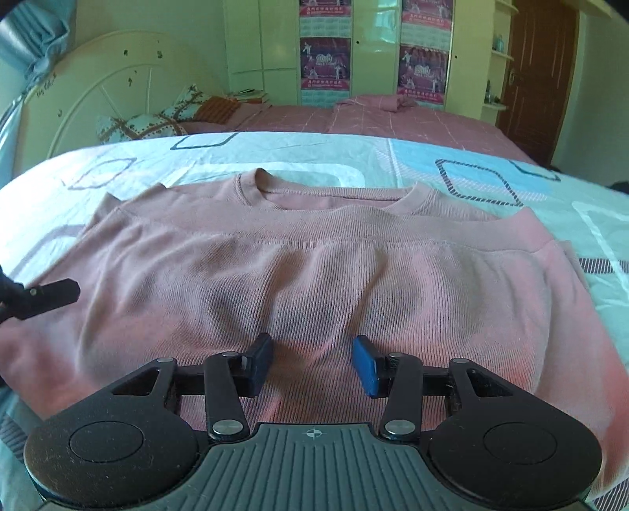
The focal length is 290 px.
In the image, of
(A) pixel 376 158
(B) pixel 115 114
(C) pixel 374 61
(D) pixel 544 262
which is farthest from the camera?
(C) pixel 374 61

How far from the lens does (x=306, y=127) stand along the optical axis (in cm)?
130.6

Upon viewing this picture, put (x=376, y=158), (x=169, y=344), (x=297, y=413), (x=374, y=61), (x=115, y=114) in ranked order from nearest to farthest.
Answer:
(x=297, y=413) < (x=169, y=344) < (x=376, y=158) < (x=115, y=114) < (x=374, y=61)

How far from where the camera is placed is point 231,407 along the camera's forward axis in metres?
0.064

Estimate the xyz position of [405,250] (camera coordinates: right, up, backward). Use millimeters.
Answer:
(63, 14, -194)

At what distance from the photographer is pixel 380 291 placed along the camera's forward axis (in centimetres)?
16.6

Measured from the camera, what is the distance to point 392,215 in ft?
0.811

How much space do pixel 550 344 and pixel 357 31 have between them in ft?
7.659

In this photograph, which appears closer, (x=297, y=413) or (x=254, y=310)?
(x=297, y=413)

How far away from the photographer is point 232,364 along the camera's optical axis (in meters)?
0.093

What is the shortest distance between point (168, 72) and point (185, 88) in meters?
0.207

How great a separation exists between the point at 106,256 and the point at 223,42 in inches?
94.47

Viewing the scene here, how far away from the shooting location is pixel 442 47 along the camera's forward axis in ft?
5.102

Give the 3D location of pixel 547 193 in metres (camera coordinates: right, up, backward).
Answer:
(0.337, 0.113, -0.312)

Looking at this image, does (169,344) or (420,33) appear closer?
(169,344)

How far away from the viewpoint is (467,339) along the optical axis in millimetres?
145

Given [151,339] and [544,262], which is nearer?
[151,339]

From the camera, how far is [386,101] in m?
1.409

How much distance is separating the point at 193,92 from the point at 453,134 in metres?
1.479

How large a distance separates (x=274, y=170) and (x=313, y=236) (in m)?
0.153

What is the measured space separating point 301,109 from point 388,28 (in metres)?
1.003

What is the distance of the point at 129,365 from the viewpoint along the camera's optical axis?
137 mm

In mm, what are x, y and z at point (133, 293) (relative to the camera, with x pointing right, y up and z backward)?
(-125, -15, -177)
